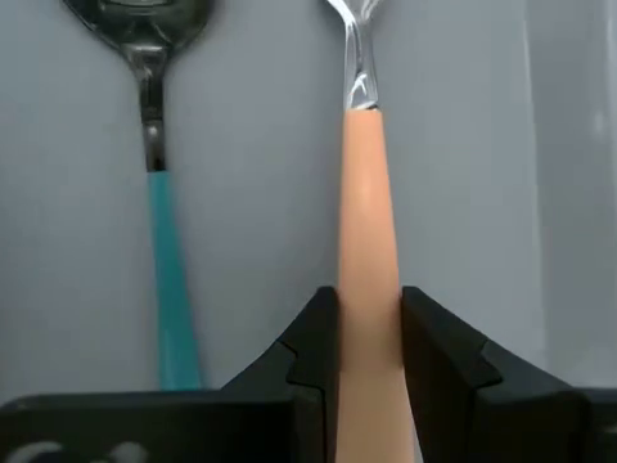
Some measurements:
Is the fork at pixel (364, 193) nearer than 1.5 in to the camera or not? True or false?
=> False
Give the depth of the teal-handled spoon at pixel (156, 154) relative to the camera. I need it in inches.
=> 4.0
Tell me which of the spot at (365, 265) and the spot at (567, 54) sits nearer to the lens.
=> spot at (365, 265)
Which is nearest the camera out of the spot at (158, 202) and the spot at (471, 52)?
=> spot at (158, 202)
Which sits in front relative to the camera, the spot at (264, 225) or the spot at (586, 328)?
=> spot at (264, 225)
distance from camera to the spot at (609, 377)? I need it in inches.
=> 5.3
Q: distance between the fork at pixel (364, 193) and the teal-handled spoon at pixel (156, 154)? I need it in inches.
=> 2.0
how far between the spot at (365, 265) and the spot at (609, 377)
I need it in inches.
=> 4.3
